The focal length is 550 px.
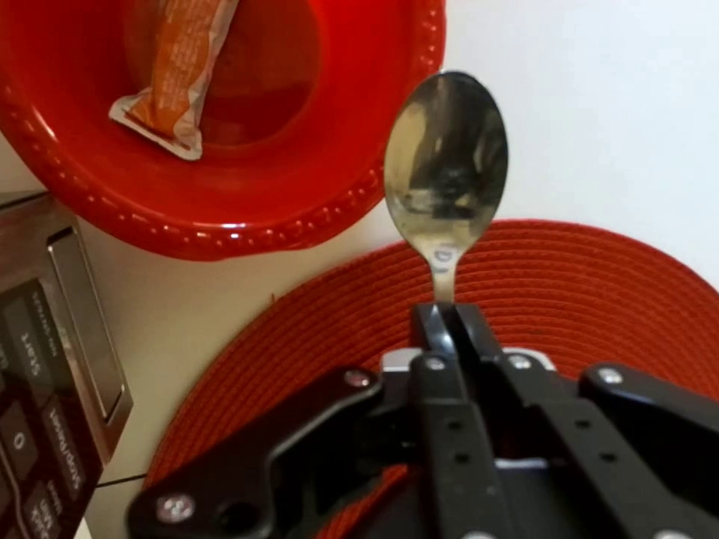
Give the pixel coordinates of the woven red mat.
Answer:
[616,323]

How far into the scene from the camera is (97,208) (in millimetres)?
175

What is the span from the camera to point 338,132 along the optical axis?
212 mm

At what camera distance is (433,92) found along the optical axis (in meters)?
0.16

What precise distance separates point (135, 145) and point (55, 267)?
2.23 inches

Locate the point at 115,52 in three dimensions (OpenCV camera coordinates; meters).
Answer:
(-0.091, -0.081, 0.205)

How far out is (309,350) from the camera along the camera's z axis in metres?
0.25

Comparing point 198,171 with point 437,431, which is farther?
point 198,171

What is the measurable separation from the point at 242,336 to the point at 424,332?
11.8 centimetres

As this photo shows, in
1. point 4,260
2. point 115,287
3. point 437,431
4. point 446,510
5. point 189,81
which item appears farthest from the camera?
point 115,287

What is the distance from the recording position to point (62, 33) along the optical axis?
18.2 centimetres

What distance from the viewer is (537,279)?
0.27 meters

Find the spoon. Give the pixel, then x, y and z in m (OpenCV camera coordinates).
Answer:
(446, 160), at (0.026, -0.033, 0.166)

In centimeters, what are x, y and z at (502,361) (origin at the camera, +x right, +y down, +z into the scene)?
(3.3, 2.2, 12.9)

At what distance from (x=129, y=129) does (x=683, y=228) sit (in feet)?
0.85

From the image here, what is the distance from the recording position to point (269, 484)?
9.1 cm

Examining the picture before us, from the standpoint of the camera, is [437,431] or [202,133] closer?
[437,431]

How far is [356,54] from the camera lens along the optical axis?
20.8 cm

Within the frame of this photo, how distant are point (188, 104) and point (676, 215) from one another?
0.23 m

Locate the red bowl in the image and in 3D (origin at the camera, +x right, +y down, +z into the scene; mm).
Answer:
(287,172), at (-29, -38, 216)
